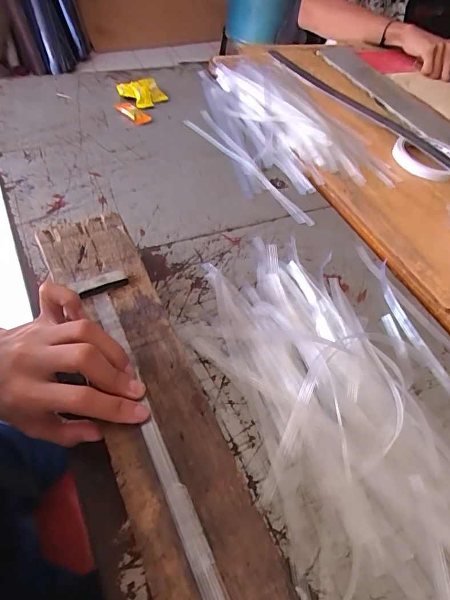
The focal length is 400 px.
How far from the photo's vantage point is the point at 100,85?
57.8 centimetres

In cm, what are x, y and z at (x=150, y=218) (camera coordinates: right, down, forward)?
(-8.0, -8.8, 42.4)

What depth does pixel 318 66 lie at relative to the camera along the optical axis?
0.71 metres

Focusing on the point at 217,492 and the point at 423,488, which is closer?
the point at 217,492

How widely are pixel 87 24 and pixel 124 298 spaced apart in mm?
2691

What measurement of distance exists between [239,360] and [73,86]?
478 millimetres

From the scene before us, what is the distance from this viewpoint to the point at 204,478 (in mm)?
230

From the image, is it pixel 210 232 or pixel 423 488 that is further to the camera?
pixel 210 232

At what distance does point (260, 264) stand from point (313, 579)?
0.26m

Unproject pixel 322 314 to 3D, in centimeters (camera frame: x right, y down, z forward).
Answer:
(9.1, 1.3, 36.8)

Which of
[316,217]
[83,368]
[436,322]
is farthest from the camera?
[316,217]

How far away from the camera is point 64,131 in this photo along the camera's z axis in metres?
0.49

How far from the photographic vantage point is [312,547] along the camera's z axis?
0.846 feet

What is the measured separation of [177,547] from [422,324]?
0.30 meters

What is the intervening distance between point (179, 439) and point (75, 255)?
170 millimetres

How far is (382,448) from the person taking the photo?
0.936 ft

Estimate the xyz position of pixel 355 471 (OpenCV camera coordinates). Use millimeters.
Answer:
(93, 121, 280)

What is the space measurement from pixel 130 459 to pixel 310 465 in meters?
0.13

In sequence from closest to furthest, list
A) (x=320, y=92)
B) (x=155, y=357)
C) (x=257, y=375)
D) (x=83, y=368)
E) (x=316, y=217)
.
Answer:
1. (x=83, y=368)
2. (x=155, y=357)
3. (x=257, y=375)
4. (x=316, y=217)
5. (x=320, y=92)

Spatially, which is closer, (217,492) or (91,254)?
(217,492)

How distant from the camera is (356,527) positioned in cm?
26.4

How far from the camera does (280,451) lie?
0.29 metres

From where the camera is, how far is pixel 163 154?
497 millimetres
